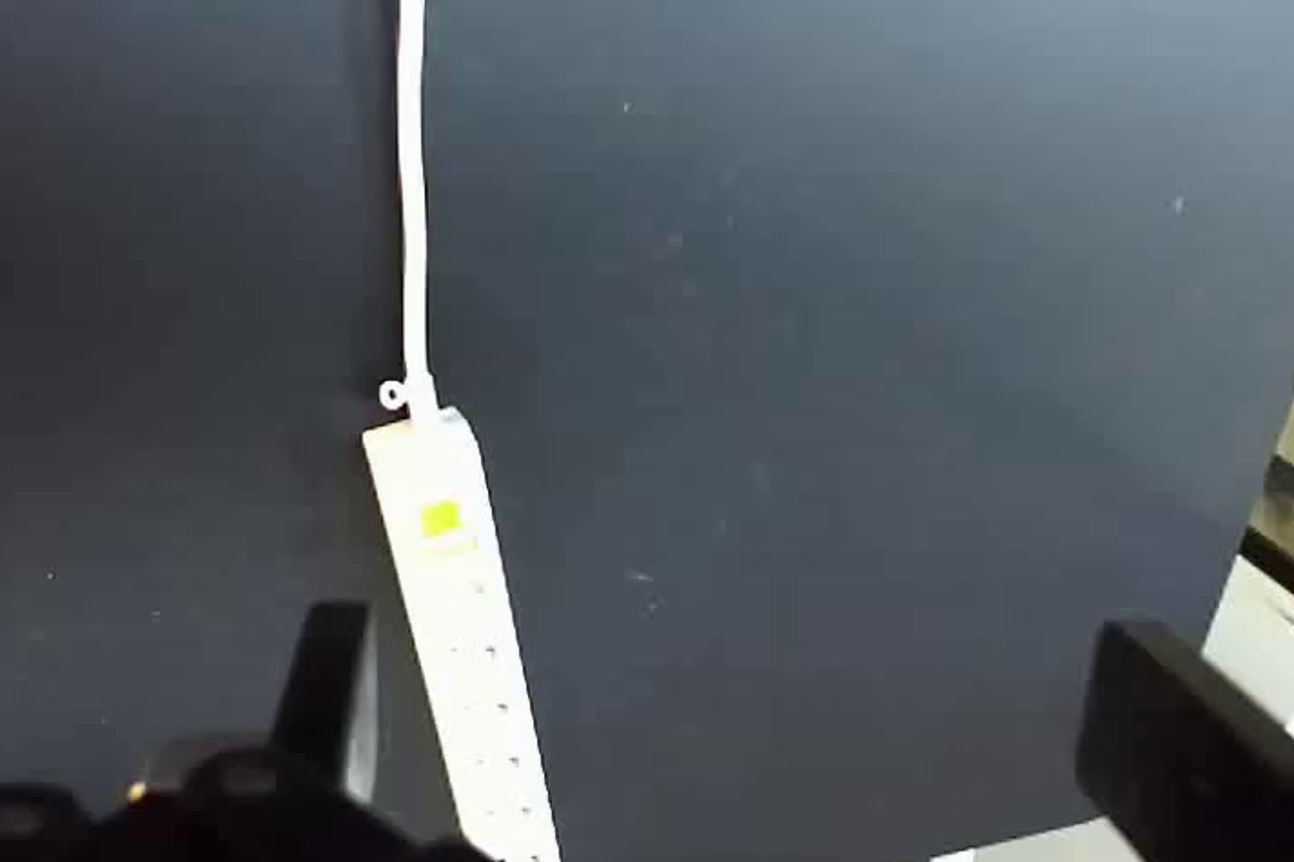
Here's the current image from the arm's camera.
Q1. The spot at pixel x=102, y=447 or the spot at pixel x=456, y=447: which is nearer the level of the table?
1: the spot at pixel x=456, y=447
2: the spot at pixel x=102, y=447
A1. 2

